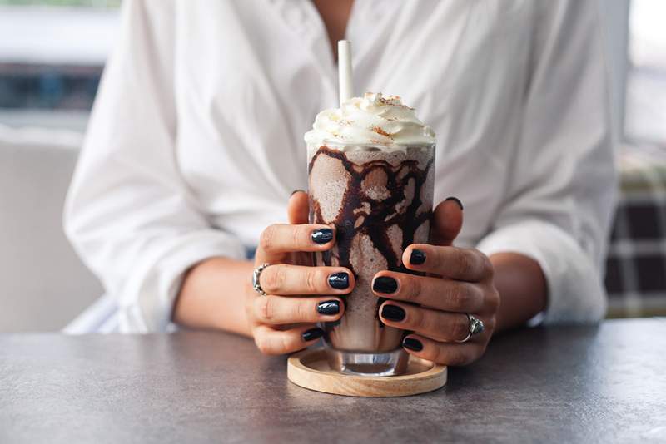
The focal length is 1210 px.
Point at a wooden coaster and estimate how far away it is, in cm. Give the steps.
Pixel: (363, 385)
Edge pixels: (286, 372), (444, 383)
Size in pixels = √((444 − 286)² + (383 − 372)²) = 158 px
Actual size ≈ 10.2 cm
Distance = focal length × actual size / size in pixels = 1210 × 10.2 / 158 = 78.1 cm
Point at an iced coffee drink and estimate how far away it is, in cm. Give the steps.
Pixel: (370, 215)
Edge pixels: (365, 372), (372, 93)
Size in pixels = √((372 − 365)² + (372 − 93)²) = 279 px
Actual size ≈ 17.7 cm
Distance = focal length × actual size / size in pixels = 1210 × 17.7 / 279 = 76.8 cm
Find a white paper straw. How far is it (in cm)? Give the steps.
Pixel: (345, 71)
Edge pixels: (341, 105), (344, 40)
Size in pixels = √((344 − 341)² + (105 − 40)²) = 65 px
Actual size ≈ 4.3 cm
Distance = focal length × actual size / size in pixels = 1210 × 4.3 / 65 = 80.0 cm
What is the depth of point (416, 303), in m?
0.79
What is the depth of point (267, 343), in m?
0.84
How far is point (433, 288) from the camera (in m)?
0.78
